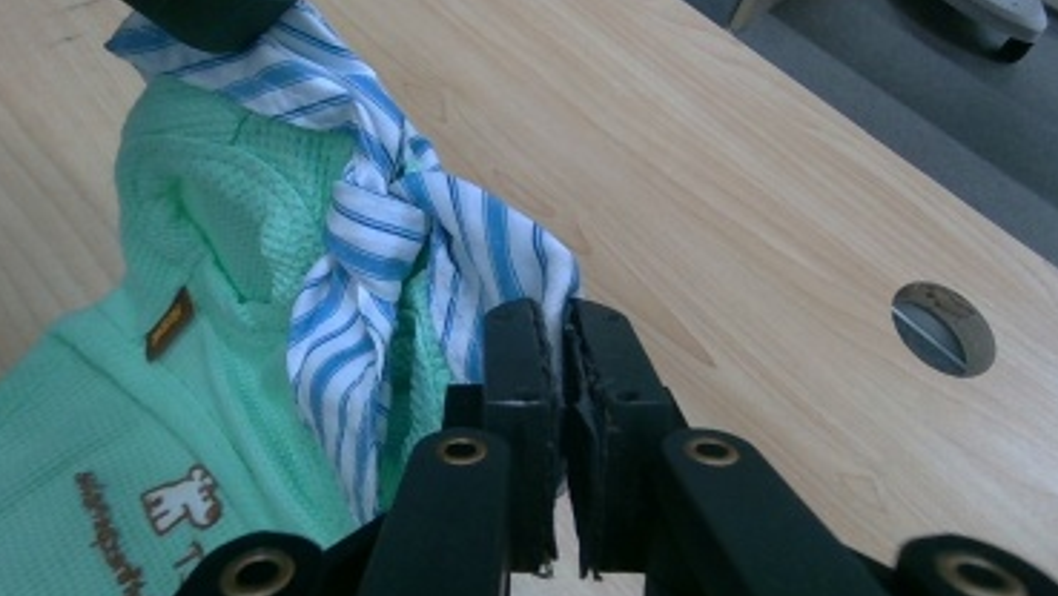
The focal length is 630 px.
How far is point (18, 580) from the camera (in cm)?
18.8
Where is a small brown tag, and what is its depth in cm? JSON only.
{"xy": [179, 313], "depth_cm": 22.6}
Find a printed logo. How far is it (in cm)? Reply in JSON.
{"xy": [184, 500], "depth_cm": 20.6}
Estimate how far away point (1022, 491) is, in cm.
25.0
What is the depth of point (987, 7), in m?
1.35
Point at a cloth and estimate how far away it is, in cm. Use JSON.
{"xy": [408, 210], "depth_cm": 10.6}
